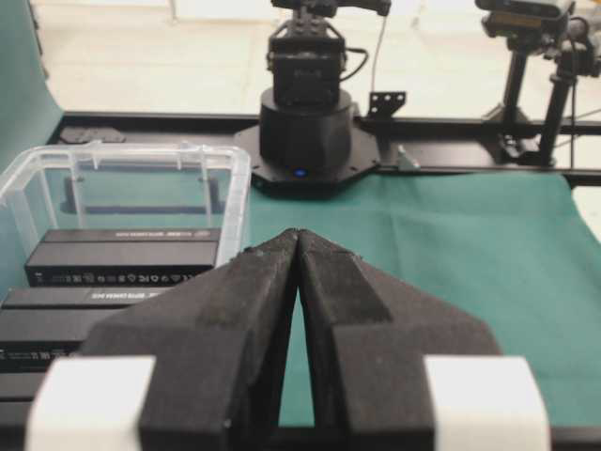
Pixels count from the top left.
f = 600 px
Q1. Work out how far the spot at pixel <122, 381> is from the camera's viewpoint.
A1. 2.9in.

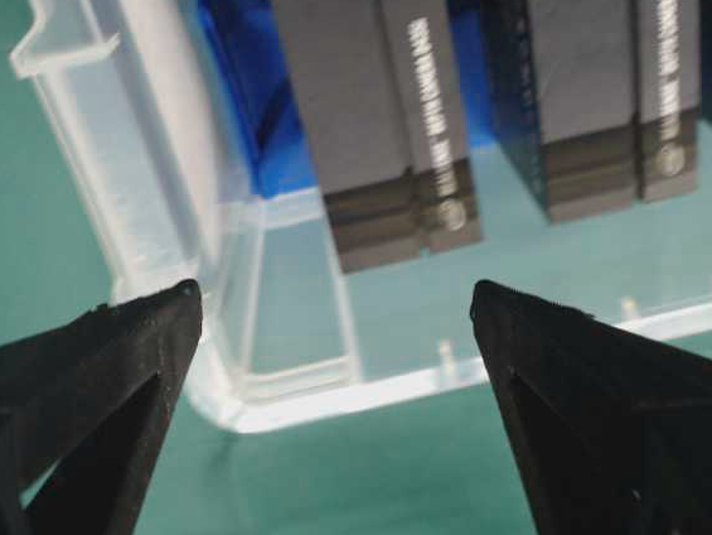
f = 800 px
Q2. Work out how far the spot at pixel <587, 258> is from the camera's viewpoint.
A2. 11.3in.

